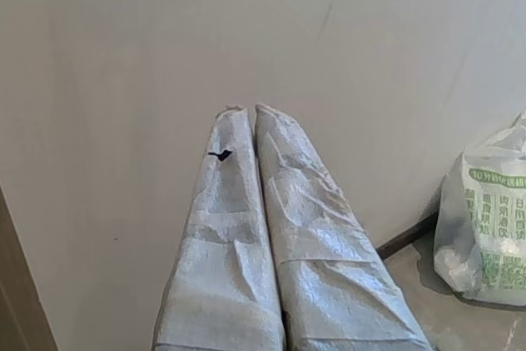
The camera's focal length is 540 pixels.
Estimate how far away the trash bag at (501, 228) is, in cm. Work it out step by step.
Physical size ≈ 31.6 cm
Opposite edges: (493, 135), (509, 305)
Size in the image = √((509 − 493)² + (305 − 135)²) = 171 px
Depth = focal length × physical size / size in the image = 540 × 31.6 / 171 = 99.8 cm
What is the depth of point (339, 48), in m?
0.59
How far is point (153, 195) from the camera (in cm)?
57.3
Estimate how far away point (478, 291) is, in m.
1.01
